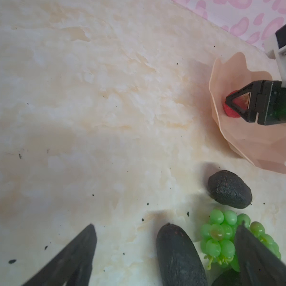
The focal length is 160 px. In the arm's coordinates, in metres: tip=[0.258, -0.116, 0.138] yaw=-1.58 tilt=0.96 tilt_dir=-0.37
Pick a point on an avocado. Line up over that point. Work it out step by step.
Avocado: pixel (179, 255)
Spot straight below the gripper: (116, 225)
Gap right in the image ≈ 0.065 m
Gap up in the image ≈ -0.028 m
Image right, in the arm's axes = (cos(yaw), sin(yaw)) = (cos(-1.58), sin(-1.58)) = (-0.009, -1.000)
Image up, in the arm's axes = (-sin(yaw), cos(yaw)) = (1.000, -0.009)
Move = gap right × image right + gap up × image up = 0.065 × (-0.009, -1.000) + (-0.028) × (1.000, -0.009) = (-0.029, -0.065) m
Goal = tip + move = (0.258, -0.116) + (-0.029, -0.065) = (0.229, -0.181) m
Distance to move = √((-0.029)² + (-0.065)²) = 0.071 m
Lined up to begin with (within 0.02 m)? 0.071 ≥ 0.02, so no
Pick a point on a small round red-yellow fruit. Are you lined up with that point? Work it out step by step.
Small round red-yellow fruit: pixel (230, 111)
Spot straight below the gripper: (116, 225)
Gap right in the image ≈ 0.218 m
Gap up in the image ≈ 0.205 m
Image right, in the arm's axes = (cos(yaw), sin(yaw)) = (cos(-1.58), sin(-1.58)) = (-0.009, -1.000)
Image up, in the arm's axes = (-sin(yaw), cos(yaw)) = (1.000, -0.009)
Move = gap right × image right + gap up × image up = 0.218 × (-0.009, -1.000) + 0.205 × (1.000, -0.009) = (0.203, -0.220) m
Goal = tip + move = (0.258, -0.116) + (0.203, -0.220) = (0.461, -0.336) m
Distance to move = √(0.203² + (-0.220)²) = 0.299 m
Lined up (within 0.02 m)? 0.299 ≥ 0.02, so no
